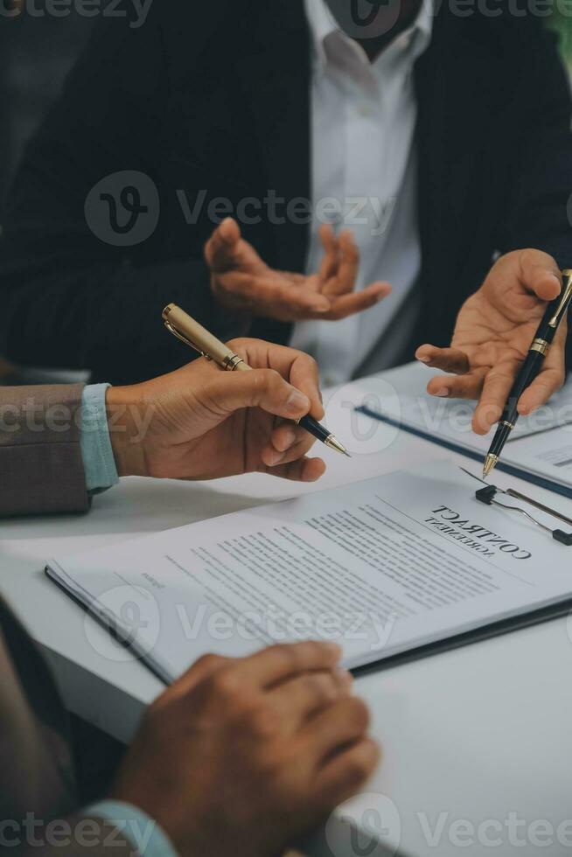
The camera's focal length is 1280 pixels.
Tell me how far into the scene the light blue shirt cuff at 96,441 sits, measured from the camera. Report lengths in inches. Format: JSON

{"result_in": 28.5}

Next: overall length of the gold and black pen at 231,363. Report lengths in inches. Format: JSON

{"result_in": 5.5}

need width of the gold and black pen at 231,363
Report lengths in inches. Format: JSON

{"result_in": 0.4}

